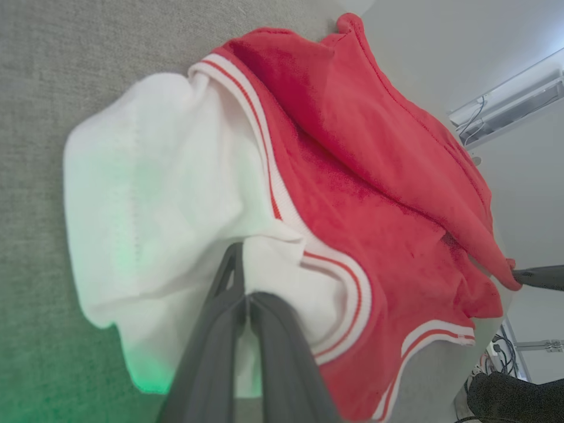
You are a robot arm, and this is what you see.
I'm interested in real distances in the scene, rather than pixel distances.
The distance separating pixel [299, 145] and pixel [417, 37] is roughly 93.2 centimetres.
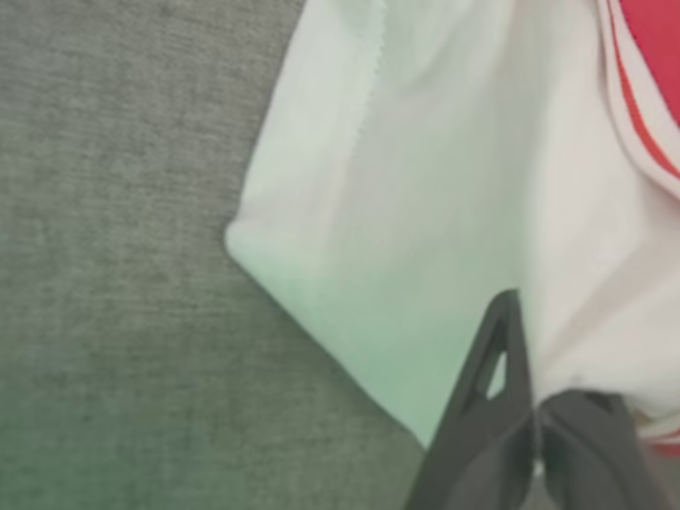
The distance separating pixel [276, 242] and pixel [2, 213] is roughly 4.1 centimetres.
